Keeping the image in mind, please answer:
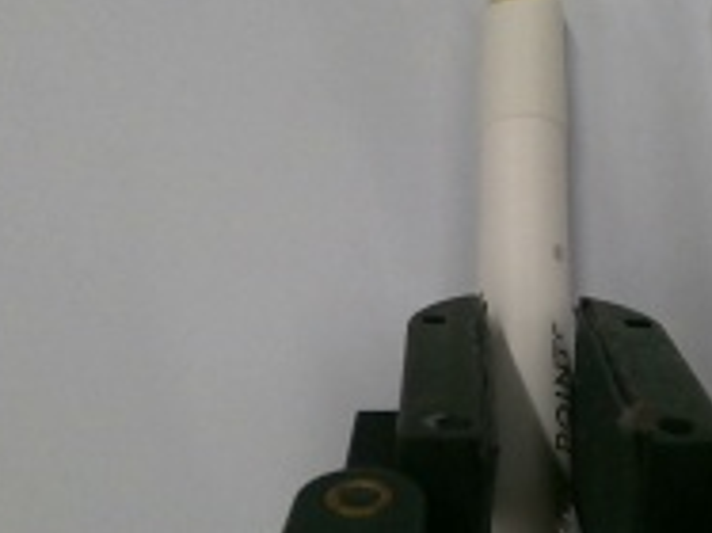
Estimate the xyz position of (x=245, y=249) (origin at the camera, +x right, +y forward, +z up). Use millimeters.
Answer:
(-16, 129, 2)

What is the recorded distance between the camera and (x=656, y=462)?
0.210 ft

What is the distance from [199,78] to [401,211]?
1.69 inches

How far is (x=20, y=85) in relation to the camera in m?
0.15

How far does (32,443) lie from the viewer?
0.404ft

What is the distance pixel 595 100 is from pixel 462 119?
0.02 meters

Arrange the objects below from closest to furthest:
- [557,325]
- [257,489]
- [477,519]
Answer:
[477,519] → [557,325] → [257,489]

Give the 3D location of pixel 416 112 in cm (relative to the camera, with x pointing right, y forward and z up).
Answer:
(1.0, 13.3, 2.5)

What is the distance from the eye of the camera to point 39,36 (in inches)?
5.95

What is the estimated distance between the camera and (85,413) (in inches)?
4.86

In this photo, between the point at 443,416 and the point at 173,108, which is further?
the point at 173,108

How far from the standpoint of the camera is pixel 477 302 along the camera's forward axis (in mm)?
92

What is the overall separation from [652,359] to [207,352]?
0.07 meters

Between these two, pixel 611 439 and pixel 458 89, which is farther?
pixel 458 89

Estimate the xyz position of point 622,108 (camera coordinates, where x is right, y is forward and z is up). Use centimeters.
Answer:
(4.2, 12.7, 2.5)

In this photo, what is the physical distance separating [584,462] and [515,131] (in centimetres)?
4.0

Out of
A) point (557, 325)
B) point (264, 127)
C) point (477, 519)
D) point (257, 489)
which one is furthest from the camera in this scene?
point (264, 127)

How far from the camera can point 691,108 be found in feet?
0.41

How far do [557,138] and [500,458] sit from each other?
39mm

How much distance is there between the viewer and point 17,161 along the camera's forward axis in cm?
14.2

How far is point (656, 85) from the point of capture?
0.419ft

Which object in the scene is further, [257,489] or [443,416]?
[257,489]
